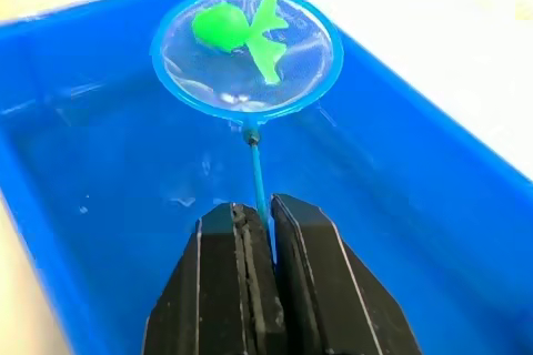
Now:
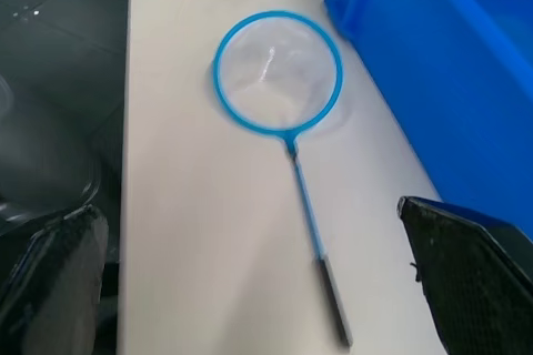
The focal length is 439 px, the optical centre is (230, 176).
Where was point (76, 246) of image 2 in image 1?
on the gripper
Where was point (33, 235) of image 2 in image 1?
on the gripper
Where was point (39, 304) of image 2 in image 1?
on the gripper
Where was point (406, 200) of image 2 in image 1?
on the gripper
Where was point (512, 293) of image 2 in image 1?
on the gripper
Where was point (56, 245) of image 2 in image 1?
on the gripper
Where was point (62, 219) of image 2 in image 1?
on the gripper
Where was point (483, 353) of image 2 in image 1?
on the gripper
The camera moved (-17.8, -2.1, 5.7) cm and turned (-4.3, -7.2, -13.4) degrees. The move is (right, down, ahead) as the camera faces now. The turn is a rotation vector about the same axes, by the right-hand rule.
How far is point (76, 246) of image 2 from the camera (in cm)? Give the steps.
Same point in image 1: it moves with the camera, so can't triangulate
Depth ≈ 7.9 cm
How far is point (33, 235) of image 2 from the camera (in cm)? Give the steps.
Same point in image 1: it moves with the camera, so can't triangulate
Depth ≈ 7.3 cm
